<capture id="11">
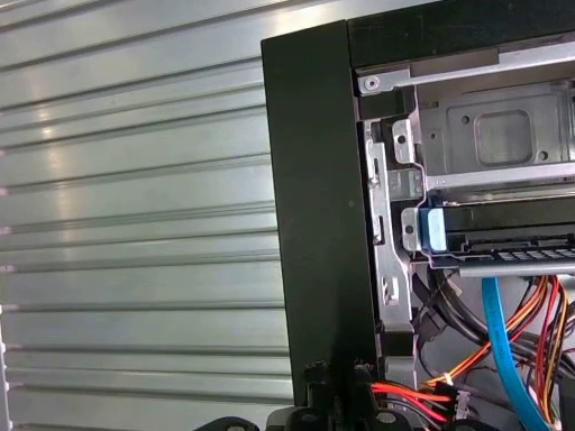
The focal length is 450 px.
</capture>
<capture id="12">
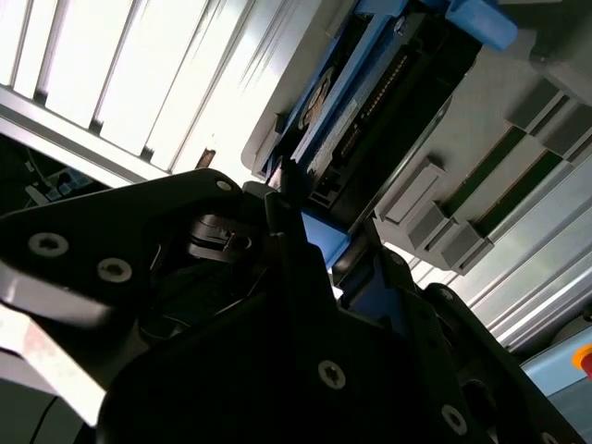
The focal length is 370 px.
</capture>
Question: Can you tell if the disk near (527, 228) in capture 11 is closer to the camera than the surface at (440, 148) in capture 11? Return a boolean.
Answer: true

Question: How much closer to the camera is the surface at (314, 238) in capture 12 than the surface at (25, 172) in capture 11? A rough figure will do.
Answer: 31cm

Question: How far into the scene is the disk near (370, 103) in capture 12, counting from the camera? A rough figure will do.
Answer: ~12cm

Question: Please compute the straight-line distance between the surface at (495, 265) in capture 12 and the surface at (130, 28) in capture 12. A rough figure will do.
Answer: ~34cm

